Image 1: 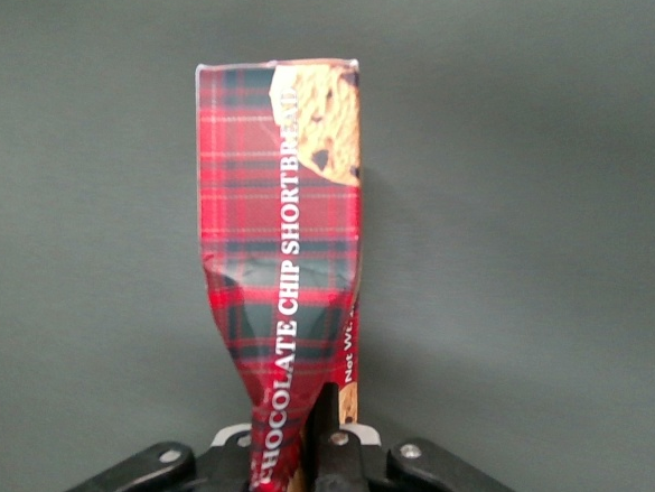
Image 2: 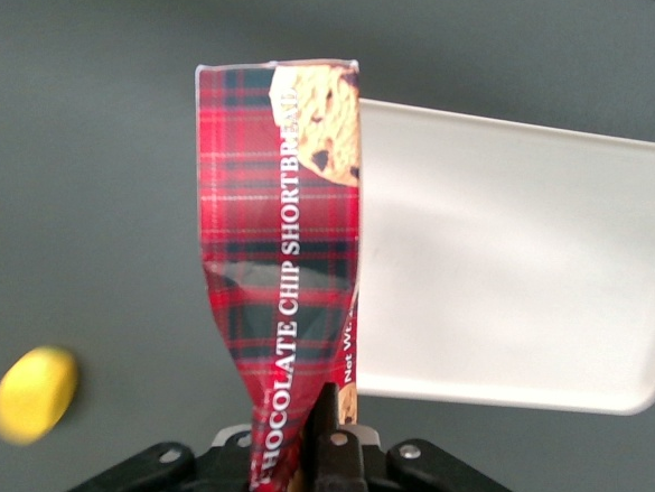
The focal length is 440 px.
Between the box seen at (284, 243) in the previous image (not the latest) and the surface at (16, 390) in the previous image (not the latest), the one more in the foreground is the box seen at (284, 243) in the previous image (not the latest).
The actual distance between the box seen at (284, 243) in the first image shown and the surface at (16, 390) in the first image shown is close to nineteen centimetres.
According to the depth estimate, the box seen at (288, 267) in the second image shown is ten centimetres from the camera.
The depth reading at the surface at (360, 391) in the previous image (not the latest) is nineteen centimetres.
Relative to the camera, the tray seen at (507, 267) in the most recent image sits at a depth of forty-two centimetres.
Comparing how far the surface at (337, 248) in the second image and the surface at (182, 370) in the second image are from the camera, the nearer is the surface at (337, 248) in the second image.
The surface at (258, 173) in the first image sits nine centimetres from the camera.
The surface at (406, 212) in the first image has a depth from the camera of twenty-one centimetres.
